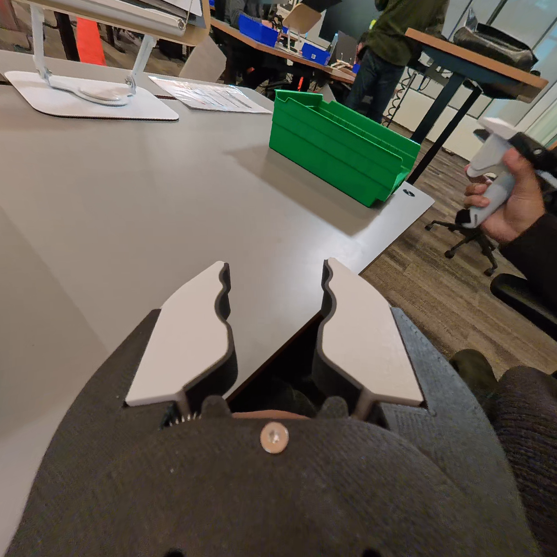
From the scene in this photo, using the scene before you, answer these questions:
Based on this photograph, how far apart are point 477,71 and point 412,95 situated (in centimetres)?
477.1

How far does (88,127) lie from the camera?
35.6 cm

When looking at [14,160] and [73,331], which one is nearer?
[73,331]

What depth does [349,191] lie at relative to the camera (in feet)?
1.558

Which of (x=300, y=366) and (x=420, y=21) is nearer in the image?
(x=300, y=366)

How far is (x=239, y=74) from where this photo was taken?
8.569 ft

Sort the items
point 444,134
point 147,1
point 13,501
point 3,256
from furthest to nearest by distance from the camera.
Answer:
1. point 444,134
2. point 147,1
3. point 3,256
4. point 13,501

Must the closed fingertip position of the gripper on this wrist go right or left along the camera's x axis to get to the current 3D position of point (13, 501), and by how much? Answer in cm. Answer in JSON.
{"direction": "left", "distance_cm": 12.7}

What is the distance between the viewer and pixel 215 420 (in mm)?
53

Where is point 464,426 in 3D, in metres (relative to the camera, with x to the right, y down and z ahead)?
(0.044, 0.035, 0.056)

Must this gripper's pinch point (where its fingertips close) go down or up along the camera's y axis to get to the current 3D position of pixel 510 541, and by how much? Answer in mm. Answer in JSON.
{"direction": "down", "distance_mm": 54}

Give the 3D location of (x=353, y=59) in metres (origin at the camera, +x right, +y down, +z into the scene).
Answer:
(1.079, -3.156, 3.374)

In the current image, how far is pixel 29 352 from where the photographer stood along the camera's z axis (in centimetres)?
15.4

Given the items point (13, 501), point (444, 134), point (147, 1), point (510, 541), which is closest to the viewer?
point (510, 541)

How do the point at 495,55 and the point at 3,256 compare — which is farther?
the point at 495,55

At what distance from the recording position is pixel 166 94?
555 millimetres

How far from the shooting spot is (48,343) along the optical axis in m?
0.160

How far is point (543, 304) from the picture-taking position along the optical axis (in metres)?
0.340

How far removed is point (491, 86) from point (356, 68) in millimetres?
2878

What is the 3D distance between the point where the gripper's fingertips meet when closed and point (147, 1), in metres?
0.468

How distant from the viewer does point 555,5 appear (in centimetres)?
379.3

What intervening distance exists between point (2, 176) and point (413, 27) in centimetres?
233.4

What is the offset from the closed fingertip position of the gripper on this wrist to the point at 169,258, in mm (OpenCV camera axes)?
(-109, -11, 94)

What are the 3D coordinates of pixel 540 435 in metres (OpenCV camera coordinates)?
(0.199, 0.119, 0.177)

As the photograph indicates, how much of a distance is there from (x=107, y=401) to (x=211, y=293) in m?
0.049

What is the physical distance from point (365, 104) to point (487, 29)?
911 millimetres

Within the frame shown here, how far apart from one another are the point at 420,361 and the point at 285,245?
0.253 m
